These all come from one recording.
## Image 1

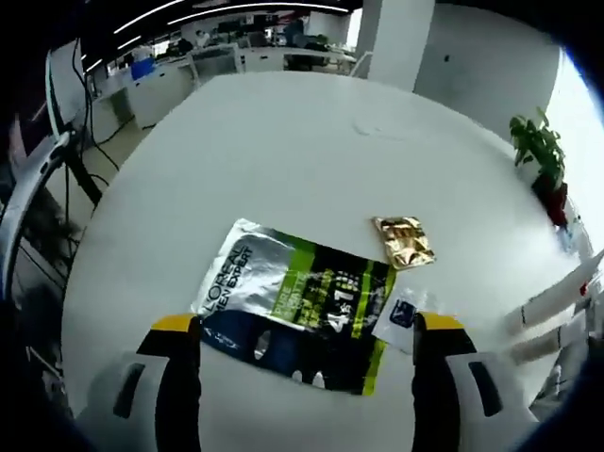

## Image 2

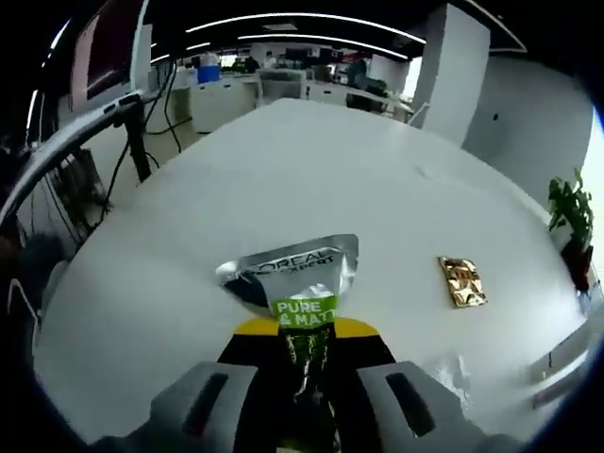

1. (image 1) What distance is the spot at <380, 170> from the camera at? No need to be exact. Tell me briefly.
Roughly 26 cm from the viewpoint.
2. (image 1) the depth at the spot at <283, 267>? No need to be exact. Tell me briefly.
Approximately 17 cm.
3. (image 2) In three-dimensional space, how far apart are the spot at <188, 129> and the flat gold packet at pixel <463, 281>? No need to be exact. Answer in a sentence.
I'd say 318 cm.
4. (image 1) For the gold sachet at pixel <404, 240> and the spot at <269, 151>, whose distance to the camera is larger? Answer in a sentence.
The spot at <269, 151> is deeper.
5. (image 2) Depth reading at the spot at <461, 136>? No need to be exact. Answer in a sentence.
The depth is 193 cm.
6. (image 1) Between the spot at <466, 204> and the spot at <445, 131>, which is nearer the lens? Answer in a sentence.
That would be the spot at <466, 204>.
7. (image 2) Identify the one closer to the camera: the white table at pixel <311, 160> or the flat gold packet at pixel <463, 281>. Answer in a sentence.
The flat gold packet is closer to the camera.
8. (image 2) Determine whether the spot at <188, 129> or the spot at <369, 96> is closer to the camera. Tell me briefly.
The spot at <369, 96>, it seems.
